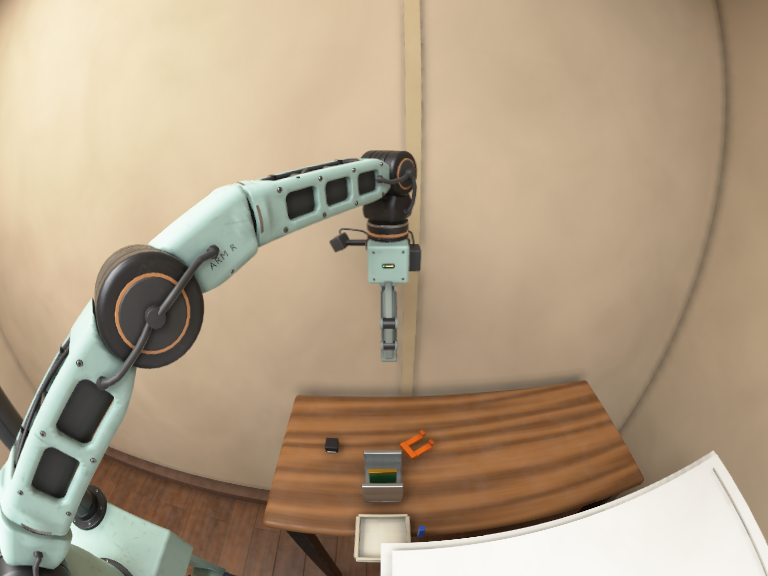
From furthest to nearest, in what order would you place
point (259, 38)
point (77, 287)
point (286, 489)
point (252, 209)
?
point (77, 287) > point (286, 489) > point (259, 38) > point (252, 209)

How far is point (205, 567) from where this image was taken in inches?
15.94

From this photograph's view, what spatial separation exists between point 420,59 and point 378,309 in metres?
0.545

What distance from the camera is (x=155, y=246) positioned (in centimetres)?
20.0

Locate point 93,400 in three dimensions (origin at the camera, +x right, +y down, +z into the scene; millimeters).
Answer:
(-225, 87, 157)

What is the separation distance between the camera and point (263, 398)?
87.6cm

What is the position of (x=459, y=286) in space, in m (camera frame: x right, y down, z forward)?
(0.172, -0.003, 0.698)

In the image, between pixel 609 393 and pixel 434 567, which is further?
pixel 609 393

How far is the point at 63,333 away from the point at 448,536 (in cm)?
185.8

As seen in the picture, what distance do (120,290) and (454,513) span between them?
0.659 m

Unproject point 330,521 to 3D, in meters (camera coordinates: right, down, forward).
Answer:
(-0.107, 0.467, 0.498)

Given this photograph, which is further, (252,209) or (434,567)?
(434,567)

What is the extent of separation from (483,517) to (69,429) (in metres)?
0.674

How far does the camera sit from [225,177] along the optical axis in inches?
22.80

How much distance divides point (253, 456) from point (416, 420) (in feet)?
2.460

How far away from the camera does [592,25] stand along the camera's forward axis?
402 mm

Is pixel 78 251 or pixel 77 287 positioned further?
pixel 77 287

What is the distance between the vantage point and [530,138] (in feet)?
1.779

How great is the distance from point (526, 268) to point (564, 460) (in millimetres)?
480

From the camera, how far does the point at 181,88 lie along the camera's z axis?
47.9 cm

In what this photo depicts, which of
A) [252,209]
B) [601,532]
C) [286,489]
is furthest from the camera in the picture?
[286,489]

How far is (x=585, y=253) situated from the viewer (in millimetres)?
656

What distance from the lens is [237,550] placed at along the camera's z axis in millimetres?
924
